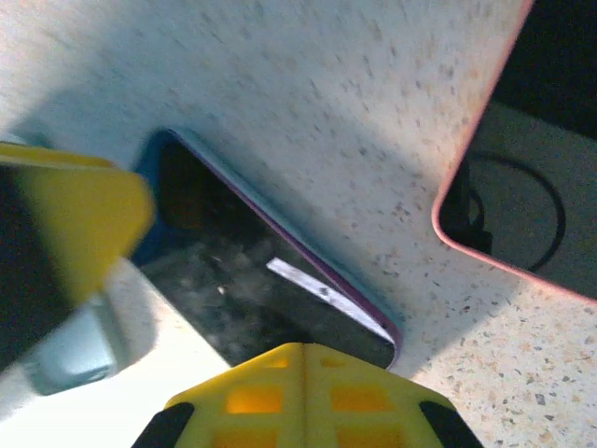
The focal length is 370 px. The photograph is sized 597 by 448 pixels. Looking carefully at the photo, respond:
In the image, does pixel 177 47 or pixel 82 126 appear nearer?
pixel 177 47

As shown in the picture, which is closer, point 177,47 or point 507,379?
point 507,379

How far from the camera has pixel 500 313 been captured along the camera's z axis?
0.474ft

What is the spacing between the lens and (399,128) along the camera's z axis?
14.9 cm

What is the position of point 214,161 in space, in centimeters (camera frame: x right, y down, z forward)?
(-3.9, -3.0, 16.7)

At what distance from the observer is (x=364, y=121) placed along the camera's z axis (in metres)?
0.153

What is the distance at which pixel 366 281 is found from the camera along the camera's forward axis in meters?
0.160

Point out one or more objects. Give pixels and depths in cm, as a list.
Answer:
- phone [242,271]: 16.7 cm
- case [522,205]: 12.9 cm

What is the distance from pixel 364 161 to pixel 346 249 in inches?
1.53

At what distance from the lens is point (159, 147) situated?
0.173m

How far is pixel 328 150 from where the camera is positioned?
15.9cm

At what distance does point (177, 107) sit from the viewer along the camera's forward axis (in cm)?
17.9

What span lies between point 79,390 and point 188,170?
0.527 ft

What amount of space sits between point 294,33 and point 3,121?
0.187m

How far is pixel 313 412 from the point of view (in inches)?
2.39

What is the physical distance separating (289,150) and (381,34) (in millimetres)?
60

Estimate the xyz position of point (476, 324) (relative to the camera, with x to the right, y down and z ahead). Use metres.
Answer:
(0.072, 0.039, 0.148)

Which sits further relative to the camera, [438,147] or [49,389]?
[49,389]
